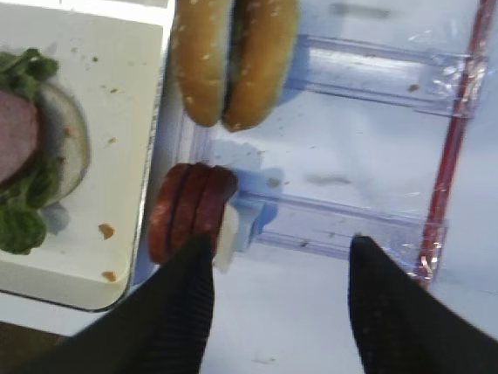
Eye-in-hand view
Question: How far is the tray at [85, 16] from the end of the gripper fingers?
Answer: Approximately 246 mm

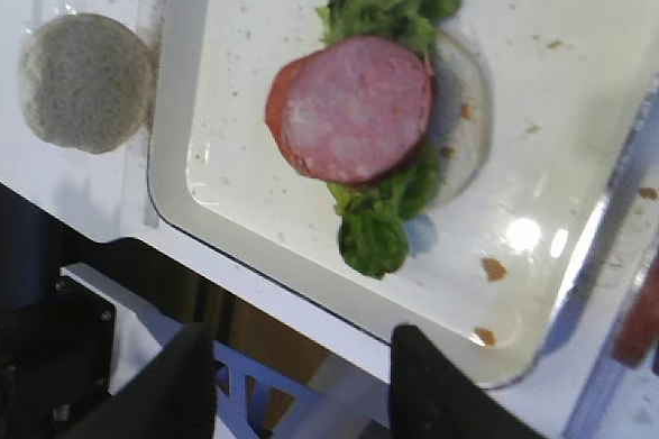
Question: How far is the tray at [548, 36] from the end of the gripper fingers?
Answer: Approximately 167 mm

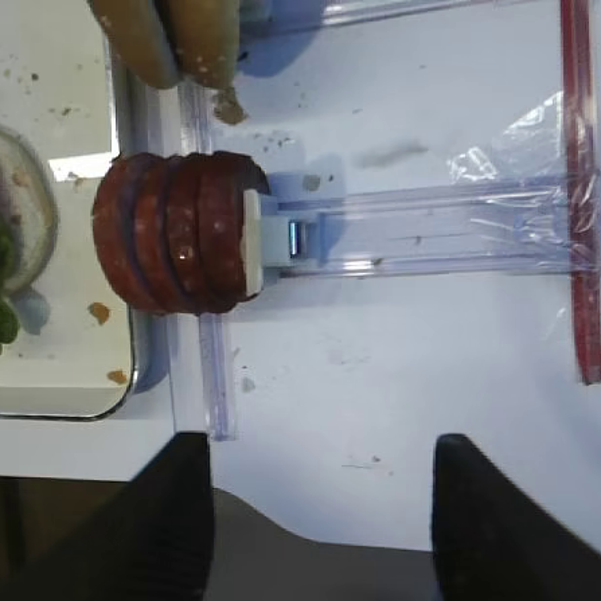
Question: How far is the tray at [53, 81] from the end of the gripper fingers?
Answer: Approximately 272 mm

